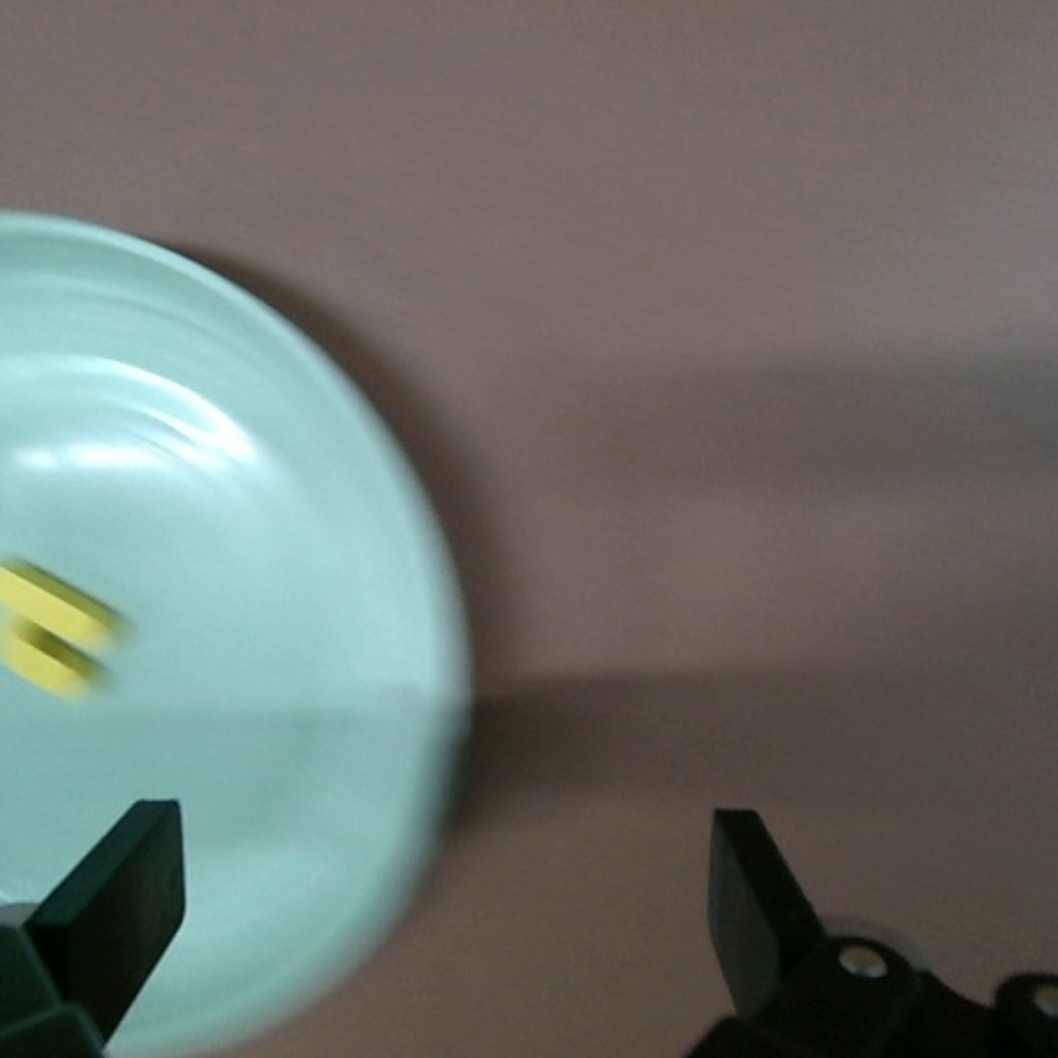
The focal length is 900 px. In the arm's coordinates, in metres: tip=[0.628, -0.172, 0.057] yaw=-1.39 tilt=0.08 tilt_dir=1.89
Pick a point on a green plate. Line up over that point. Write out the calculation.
Green plate: at (47, 392)
Going straight down, the gripper lands at: (483, 735)
Offset right in the picture ~ -0.104 m
Offset up in the picture ~ 0.087 m
Picture right, in the arm's axes = (cos(yaw), sin(yaw)) = (cos(-1.39), sin(-1.39)) = (0.180, -0.984)
Picture up, in the arm's axes = (-sin(yaw), cos(yaw)) = (0.984, 0.180)
Move = offset right * picture right + offset up * picture up = -0.104 * (0.180, -0.984) + 0.087 * (0.984, 0.180) = (0.067, 0.118) m
Target = tip + move = (0.628, -0.172) + (0.067, 0.118) = (0.695, -0.054) m
Length of the move = sqrt(0.067**2 + 0.118**2) = 0.136 m
Lined up to begin with (within 0.02 m)? 0.136 >= 0.02, so no
